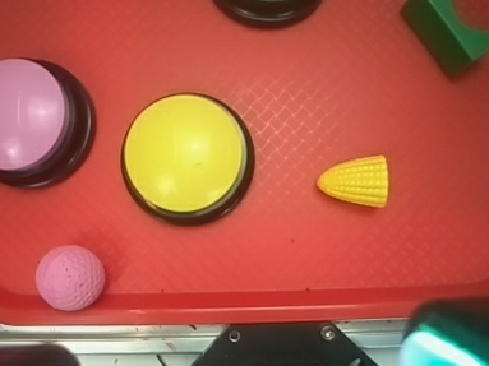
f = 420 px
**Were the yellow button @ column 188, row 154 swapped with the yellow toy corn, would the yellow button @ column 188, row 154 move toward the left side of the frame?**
no

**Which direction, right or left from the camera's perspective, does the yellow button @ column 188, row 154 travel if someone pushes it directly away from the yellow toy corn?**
left

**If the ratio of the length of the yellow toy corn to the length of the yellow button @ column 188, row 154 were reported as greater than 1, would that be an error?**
yes

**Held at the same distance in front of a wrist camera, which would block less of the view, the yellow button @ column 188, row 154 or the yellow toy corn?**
the yellow toy corn

